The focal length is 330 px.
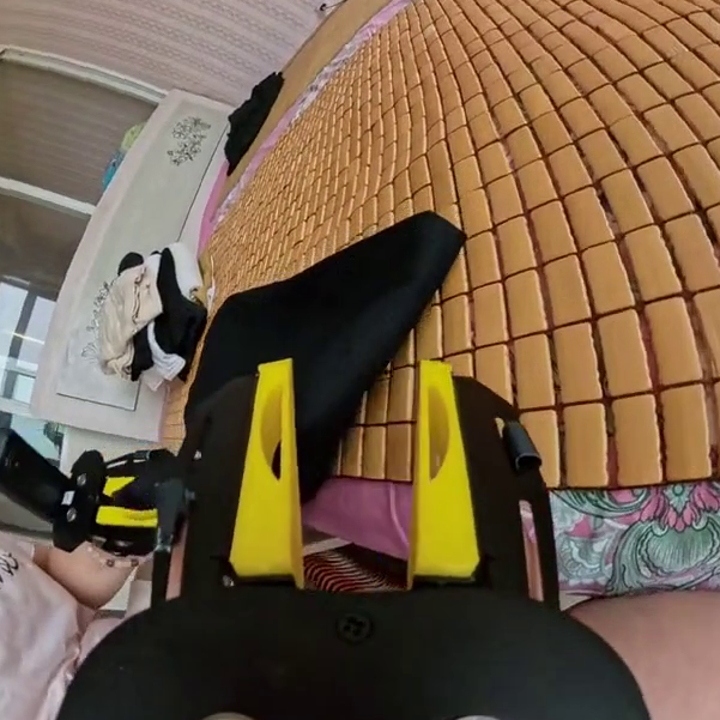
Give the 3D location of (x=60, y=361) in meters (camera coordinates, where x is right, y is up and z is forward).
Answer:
(-1.366, -0.003, 1.174)

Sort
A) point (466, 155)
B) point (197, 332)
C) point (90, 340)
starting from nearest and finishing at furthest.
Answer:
1. point (466, 155)
2. point (197, 332)
3. point (90, 340)

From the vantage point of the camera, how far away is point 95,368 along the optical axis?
126.6 cm

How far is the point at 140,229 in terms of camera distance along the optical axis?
1.474 meters

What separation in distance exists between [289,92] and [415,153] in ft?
4.288

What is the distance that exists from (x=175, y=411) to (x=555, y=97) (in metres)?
1.304

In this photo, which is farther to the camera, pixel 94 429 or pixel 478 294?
pixel 94 429

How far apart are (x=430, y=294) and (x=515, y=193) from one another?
106 millimetres

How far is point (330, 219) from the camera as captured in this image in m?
0.485

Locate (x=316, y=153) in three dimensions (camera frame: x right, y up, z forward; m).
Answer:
(-0.090, 0.429, 0.623)

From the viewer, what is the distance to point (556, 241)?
19.5 centimetres

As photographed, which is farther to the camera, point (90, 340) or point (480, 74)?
point (90, 340)

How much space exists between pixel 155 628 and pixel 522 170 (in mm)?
316

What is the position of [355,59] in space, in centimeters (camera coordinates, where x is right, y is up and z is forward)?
(-1.1, 75.4, 64.6)

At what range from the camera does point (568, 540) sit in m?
0.156

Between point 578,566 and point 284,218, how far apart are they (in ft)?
2.300

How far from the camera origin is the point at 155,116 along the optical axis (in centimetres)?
157.2

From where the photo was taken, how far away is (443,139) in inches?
12.13

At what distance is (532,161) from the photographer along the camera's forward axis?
21.9 centimetres

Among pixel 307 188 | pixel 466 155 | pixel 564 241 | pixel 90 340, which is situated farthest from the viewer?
pixel 90 340

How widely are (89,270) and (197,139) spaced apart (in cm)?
107.5

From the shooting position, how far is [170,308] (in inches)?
35.53

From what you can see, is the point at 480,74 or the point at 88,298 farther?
the point at 88,298
